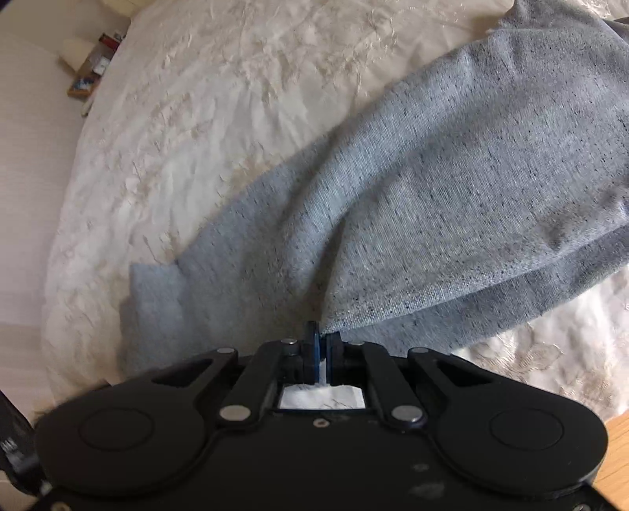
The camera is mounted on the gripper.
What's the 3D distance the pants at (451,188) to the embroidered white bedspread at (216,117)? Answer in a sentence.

The straight-line distance between the pants at (451,188) and the embroidered white bedspread at (216,117) is 10.5 inches.

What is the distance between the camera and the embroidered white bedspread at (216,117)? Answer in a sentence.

The embroidered white bedspread at (216,117) has a depth from the camera of 11.0 inches.

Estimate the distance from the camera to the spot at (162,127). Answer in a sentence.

The spot at (162,127) appears at a camera distance of 13.1 inches.

